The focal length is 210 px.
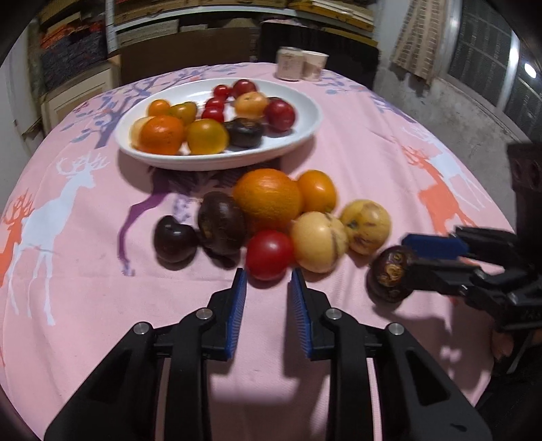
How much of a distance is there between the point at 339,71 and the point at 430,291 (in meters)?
1.645

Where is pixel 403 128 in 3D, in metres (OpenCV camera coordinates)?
(0.276, -0.194, 0.326)

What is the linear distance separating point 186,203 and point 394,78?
1852 millimetres

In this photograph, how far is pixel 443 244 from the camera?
114 mm

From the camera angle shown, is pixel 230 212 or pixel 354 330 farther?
pixel 230 212

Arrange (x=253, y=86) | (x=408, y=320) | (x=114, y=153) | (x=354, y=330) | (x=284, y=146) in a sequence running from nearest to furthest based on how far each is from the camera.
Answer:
(x=354, y=330)
(x=408, y=320)
(x=284, y=146)
(x=114, y=153)
(x=253, y=86)

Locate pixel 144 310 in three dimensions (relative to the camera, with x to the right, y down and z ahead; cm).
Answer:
(-8.0, 5.6, 10.8)

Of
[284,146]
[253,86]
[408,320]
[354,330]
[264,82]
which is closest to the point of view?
[354,330]

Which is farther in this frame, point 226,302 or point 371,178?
point 371,178

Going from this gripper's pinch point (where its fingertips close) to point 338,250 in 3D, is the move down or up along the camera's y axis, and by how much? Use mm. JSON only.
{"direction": "up", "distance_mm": 19}

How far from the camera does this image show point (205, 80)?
28.6cm

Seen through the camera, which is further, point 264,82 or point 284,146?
point 264,82

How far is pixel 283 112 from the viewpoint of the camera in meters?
0.204

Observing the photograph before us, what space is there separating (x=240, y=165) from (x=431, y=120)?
161.2cm

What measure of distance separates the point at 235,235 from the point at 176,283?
53mm

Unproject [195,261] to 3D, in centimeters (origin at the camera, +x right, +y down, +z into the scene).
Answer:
(-4.9, 2.6, 13.4)

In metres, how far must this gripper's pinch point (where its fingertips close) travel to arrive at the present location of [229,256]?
0.030

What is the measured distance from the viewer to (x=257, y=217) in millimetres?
125

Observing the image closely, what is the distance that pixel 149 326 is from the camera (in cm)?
6.5

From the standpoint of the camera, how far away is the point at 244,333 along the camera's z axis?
0.109 meters

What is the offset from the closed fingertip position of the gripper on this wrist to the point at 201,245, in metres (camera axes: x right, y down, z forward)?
(-0.047, -0.020, 0.011)

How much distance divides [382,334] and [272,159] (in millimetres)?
183

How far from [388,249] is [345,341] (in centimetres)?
8.7

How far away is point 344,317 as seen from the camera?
7.4 centimetres

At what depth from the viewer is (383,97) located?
4.373ft

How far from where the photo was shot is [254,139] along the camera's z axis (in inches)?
7.66

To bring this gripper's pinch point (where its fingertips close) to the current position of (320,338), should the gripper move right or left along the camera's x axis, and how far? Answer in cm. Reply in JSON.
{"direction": "right", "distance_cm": 2.0}
